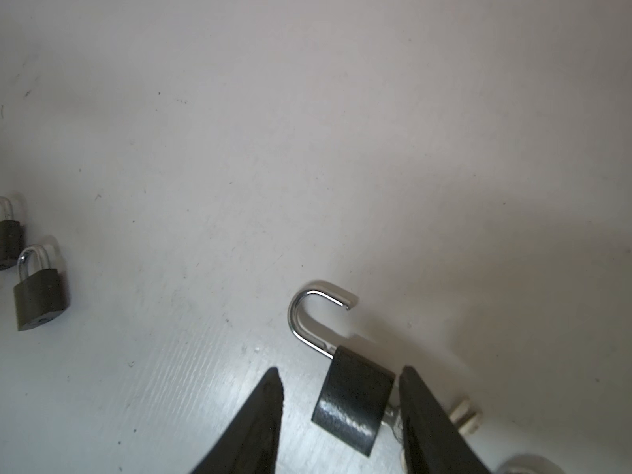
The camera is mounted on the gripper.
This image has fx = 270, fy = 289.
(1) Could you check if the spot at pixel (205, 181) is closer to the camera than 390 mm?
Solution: Yes.
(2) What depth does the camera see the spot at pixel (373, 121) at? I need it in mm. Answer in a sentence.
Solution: Relative to the camera, the spot at pixel (373, 121) sits at a depth of 136 mm.
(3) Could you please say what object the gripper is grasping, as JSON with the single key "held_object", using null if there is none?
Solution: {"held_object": null}
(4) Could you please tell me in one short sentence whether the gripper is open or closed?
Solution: The gripper is open.
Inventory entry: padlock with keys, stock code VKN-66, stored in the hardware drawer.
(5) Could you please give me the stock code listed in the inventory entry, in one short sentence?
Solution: The stock code is VKN-66.
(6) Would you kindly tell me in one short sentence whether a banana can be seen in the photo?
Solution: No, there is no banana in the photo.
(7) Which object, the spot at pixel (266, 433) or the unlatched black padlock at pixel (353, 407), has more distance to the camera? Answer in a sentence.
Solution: Comparing the spot at pixel (266, 433) with the unlatched black padlock at pixel (353, 407), the object at greater depth is the unlatched black padlock at pixel (353, 407).
